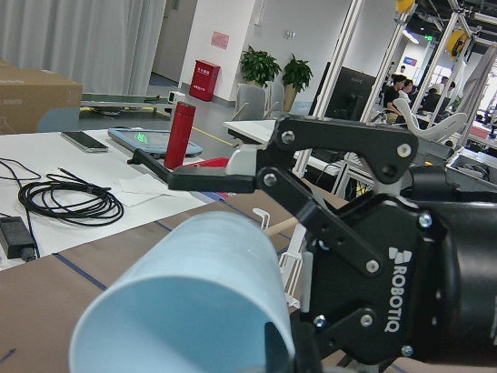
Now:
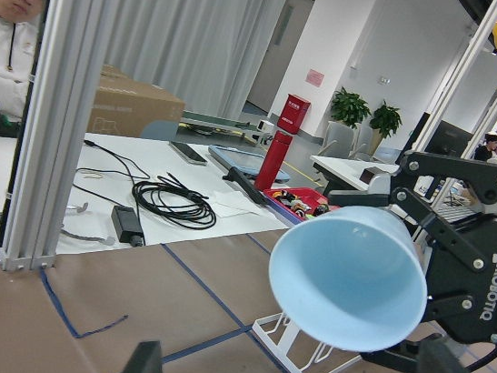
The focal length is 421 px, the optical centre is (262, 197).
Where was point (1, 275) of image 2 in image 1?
out of view
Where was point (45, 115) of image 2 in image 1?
out of view
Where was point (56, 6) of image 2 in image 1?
out of view
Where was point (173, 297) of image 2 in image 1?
[71, 314]
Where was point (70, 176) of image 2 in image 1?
out of view
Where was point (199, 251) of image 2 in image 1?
[100, 253]
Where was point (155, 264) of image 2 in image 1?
[47, 279]
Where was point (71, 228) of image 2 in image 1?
out of view
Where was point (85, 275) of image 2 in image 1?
out of view
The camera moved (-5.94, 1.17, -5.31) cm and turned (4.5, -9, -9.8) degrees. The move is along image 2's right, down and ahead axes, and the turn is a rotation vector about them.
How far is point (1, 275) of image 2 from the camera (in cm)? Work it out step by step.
Match in image 1: out of view, so can't triangulate
Estimated depth ≈ 55.1 cm
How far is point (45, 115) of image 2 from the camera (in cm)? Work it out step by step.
Match in image 1: out of view, so can't triangulate
Estimated depth ≈ 49.8 cm
